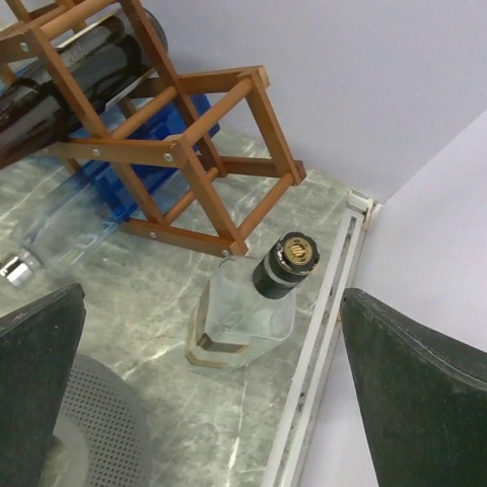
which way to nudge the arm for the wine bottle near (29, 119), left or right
Going by the photo, left.
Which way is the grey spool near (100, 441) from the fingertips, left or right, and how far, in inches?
Looks like 4.2 in to the left.
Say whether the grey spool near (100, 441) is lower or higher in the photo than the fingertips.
In the photo, the grey spool near (100, 441) appears lower than the fingertips.
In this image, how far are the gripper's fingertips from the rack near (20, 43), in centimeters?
approx 32.1 cm
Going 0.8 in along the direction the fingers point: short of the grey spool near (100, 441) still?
Yes.
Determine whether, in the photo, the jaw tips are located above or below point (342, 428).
The jaw tips appear above point (342, 428) in the photo.
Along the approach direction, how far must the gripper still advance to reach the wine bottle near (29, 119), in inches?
About 10.4 in.
